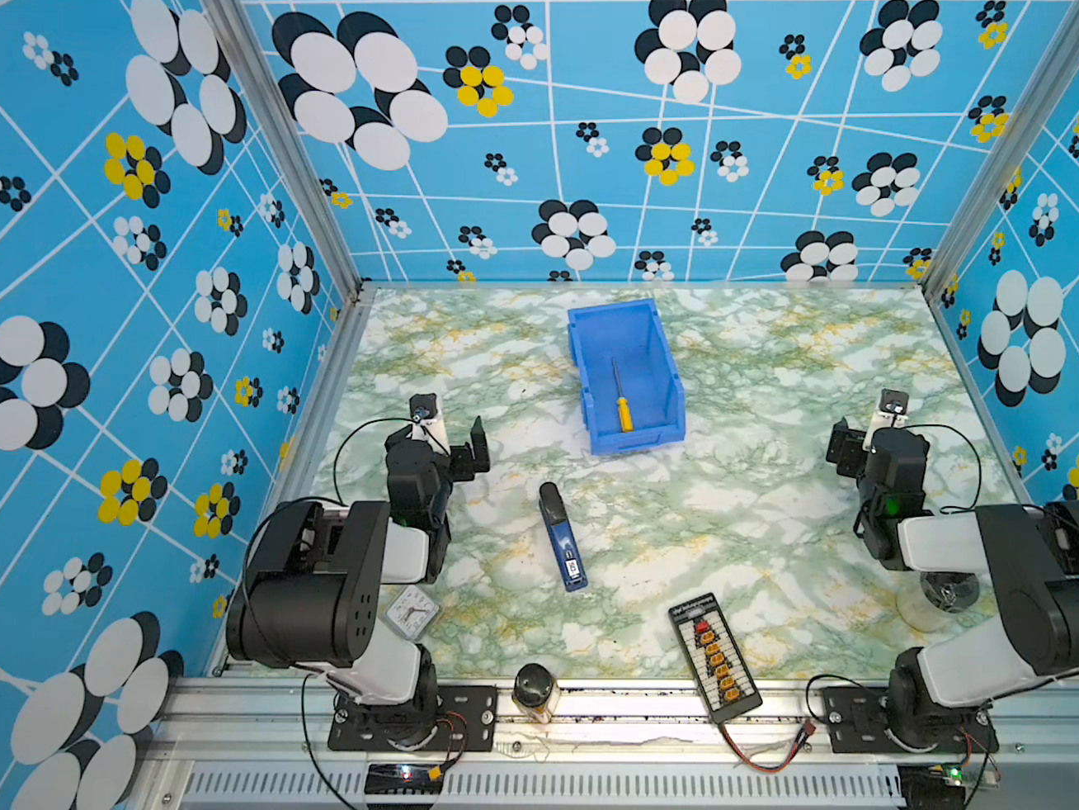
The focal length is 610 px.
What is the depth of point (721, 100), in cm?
96.3
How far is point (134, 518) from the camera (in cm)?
71.2
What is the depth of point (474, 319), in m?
1.170
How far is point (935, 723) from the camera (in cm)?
68.1
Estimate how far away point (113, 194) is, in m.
0.681
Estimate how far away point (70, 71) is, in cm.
62.1
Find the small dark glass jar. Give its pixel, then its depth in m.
(534, 688), 0.678 m
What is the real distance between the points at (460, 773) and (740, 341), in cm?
78.7
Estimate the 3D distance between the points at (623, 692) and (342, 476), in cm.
53.2
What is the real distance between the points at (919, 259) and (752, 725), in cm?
90.3
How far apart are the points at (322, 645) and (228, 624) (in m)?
0.070
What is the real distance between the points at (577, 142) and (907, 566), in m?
0.781
